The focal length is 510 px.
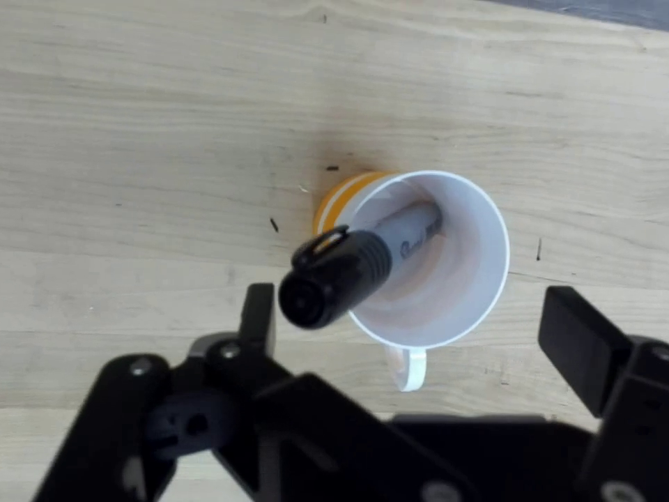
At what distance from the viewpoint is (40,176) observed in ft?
0.805

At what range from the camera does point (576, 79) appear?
294 millimetres

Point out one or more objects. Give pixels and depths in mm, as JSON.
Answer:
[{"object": "cup", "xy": [488, 251], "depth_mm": 221}, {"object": "marker", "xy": [345, 272], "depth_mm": 174}]

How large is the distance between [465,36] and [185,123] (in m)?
0.155

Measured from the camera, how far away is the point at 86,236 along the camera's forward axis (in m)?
0.255

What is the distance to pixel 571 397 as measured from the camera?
1.087 ft

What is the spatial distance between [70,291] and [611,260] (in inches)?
12.25

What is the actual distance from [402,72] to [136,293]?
0.182 m

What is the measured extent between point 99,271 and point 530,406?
26.8 cm

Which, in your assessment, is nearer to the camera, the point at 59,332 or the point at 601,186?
the point at 59,332

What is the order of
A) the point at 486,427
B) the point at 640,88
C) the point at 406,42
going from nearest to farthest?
1. the point at 486,427
2. the point at 406,42
3. the point at 640,88

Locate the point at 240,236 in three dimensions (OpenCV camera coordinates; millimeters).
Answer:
(-51, -8, 271)

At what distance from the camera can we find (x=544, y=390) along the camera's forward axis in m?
0.326

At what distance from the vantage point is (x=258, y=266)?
27.6 cm

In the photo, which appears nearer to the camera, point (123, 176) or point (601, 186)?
point (123, 176)

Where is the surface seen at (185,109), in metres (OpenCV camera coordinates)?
(-0.075, -0.071, 0.254)

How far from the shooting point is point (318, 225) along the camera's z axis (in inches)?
10.02

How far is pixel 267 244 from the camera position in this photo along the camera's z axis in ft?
0.901
